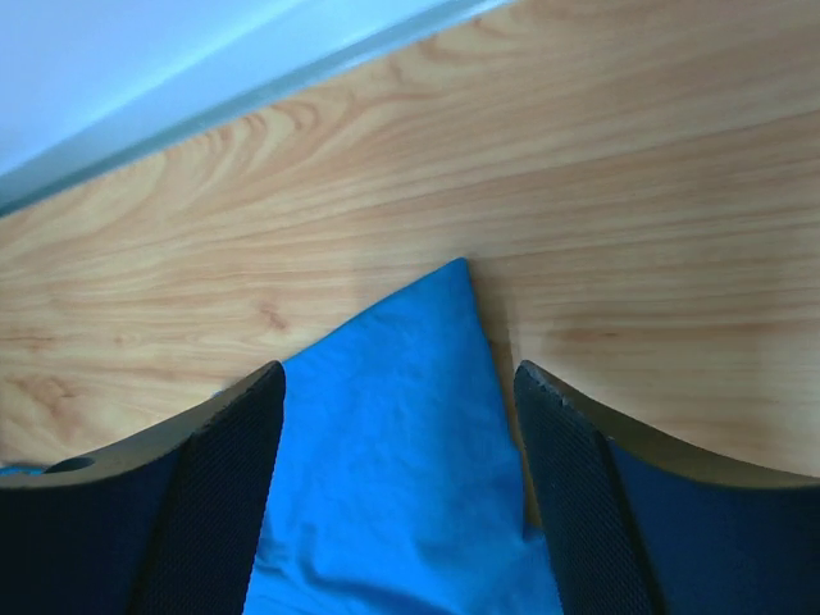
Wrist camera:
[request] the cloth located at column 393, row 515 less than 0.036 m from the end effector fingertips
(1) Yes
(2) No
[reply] (2) No
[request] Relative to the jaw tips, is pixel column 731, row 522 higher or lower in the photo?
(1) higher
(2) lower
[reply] (2) lower
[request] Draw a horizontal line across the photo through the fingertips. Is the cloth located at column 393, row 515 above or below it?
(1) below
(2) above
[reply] (1) below
